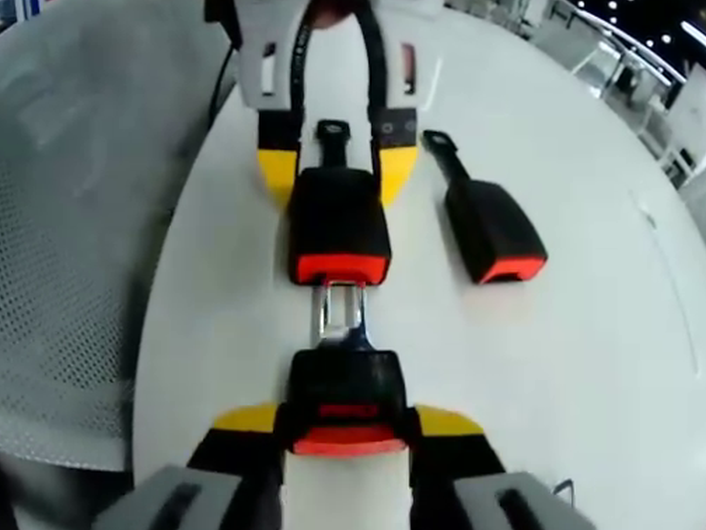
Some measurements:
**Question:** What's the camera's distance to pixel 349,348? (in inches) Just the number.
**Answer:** 5.2

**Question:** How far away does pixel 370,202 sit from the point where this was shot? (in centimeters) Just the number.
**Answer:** 15.6

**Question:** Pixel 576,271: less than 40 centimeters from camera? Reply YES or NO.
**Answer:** YES

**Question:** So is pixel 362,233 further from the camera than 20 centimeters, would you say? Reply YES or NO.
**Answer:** NO

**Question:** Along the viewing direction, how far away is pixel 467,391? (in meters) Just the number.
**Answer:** 0.136

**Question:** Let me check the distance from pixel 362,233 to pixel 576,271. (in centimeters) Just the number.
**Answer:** 18.6

